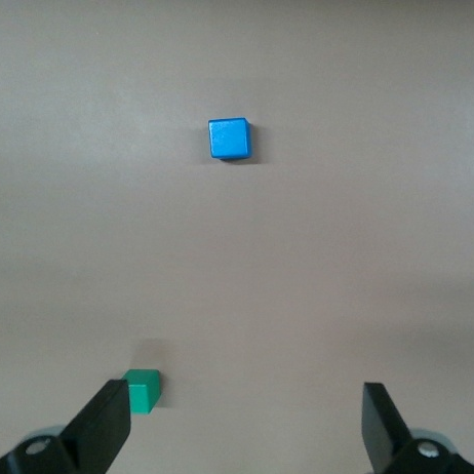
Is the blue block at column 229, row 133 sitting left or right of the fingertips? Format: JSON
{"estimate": "left"}
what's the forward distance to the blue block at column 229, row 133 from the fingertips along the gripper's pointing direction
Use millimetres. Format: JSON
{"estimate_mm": 387}
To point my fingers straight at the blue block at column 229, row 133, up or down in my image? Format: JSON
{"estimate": "up"}
